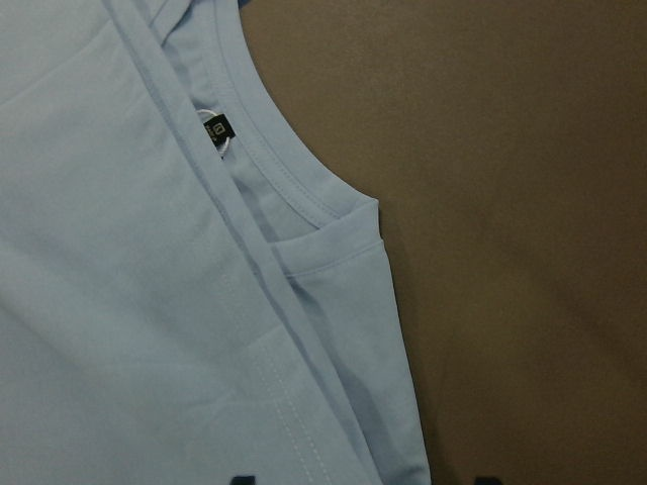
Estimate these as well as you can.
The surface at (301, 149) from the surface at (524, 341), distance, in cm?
Approx. 13.3 cm

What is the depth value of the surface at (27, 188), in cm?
Approx. 26.4 cm

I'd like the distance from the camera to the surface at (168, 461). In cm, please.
Approx. 20.8 cm

